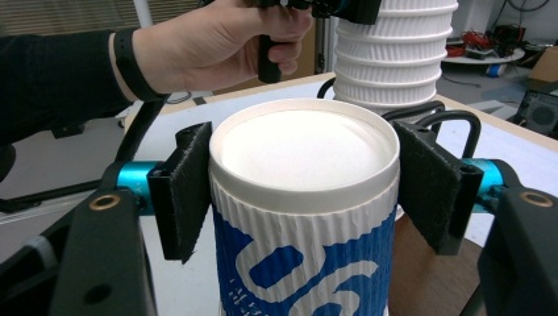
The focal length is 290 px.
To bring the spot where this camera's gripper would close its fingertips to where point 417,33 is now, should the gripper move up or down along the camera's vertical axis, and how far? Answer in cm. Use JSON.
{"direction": "up", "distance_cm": 8.4}

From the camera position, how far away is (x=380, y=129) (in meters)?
0.100

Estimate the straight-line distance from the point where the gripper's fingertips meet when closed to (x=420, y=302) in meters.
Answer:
0.161

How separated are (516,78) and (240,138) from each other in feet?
10.138

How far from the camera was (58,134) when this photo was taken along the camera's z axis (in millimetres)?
1808

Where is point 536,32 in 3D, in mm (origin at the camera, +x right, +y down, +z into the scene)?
(2403, -1171, 2660)

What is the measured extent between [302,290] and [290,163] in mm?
36

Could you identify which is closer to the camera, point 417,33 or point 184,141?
point 184,141

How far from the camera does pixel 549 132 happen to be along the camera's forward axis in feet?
4.115

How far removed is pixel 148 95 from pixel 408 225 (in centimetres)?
26.7

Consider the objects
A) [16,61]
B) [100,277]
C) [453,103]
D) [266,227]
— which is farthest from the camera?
[453,103]

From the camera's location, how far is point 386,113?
0.650 ft

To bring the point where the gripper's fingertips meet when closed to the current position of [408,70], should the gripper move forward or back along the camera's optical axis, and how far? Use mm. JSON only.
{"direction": "forward", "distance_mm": 75}

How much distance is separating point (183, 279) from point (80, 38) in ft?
0.727

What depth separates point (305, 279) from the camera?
8.0 cm

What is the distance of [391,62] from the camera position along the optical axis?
184 mm

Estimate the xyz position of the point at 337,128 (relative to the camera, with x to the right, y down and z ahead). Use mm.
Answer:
(21, -11, 104)

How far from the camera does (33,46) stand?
0.768 ft

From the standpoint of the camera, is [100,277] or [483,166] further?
[483,166]

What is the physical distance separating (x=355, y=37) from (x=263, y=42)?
0.328 ft

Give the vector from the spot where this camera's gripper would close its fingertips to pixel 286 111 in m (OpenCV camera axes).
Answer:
(-0.006, -0.026, 0.009)

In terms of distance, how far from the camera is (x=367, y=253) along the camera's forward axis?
8.2 centimetres

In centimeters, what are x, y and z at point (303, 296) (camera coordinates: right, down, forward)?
(0.7, 4.0, 8.2)

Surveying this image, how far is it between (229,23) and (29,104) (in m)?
0.188

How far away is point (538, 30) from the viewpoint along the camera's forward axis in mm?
2646

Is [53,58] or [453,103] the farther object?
[453,103]

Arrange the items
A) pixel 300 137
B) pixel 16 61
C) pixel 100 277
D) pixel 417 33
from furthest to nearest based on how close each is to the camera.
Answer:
pixel 16 61 → pixel 417 33 → pixel 300 137 → pixel 100 277
